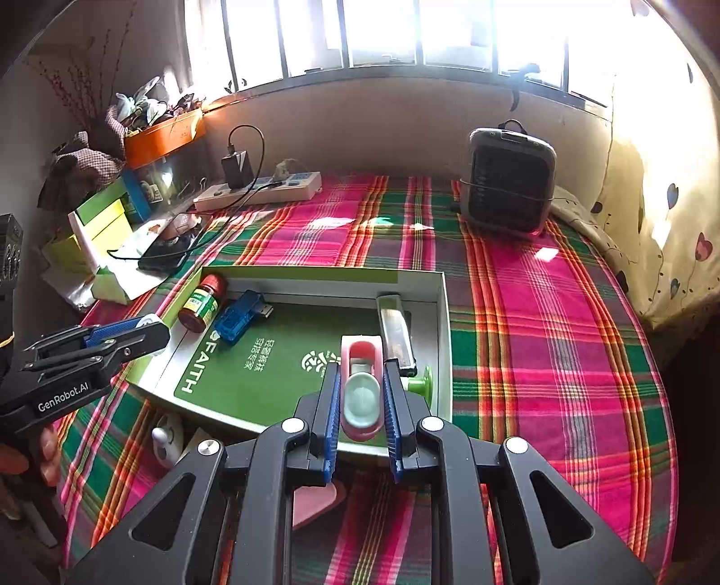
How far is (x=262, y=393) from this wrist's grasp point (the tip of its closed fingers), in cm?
10.0

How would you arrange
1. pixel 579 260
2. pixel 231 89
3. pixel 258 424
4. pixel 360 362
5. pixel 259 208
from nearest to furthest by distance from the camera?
pixel 360 362
pixel 258 424
pixel 579 260
pixel 259 208
pixel 231 89

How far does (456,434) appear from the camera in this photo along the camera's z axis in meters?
0.073

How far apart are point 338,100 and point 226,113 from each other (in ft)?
0.944

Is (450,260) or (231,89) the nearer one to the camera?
(450,260)

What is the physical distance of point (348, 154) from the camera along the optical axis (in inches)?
19.73

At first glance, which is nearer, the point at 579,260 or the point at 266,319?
the point at 266,319

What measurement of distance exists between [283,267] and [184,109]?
0.562 meters

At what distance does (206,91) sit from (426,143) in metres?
0.560

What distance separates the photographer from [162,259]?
0.312 m

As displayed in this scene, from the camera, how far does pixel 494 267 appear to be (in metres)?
0.273

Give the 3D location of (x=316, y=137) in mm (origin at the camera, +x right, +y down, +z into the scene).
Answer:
(-86, -338, 493)

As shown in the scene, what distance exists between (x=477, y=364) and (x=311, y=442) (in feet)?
0.527

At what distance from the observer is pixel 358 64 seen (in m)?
0.387

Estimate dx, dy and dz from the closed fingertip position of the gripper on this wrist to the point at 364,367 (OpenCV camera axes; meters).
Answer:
(0.002, -0.009, -0.014)

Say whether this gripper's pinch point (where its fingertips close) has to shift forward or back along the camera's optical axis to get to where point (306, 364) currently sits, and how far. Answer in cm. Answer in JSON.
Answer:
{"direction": "forward", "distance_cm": 7.7}

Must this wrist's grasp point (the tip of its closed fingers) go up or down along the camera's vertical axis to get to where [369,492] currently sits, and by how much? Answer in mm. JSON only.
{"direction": "down", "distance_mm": 77}

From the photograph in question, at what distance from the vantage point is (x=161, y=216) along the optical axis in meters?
0.500

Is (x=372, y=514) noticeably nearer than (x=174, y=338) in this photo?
Yes

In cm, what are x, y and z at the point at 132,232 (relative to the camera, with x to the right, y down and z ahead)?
(-52.2, -16.0, 46.7)

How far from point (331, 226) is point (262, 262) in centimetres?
10.5

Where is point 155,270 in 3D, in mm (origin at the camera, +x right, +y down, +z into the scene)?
(-280, -43, 307)

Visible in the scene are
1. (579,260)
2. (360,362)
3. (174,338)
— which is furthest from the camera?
(579,260)

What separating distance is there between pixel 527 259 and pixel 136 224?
0.785 meters

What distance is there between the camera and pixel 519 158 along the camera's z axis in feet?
0.792

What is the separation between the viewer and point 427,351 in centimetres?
20.4

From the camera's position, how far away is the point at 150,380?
0.606ft
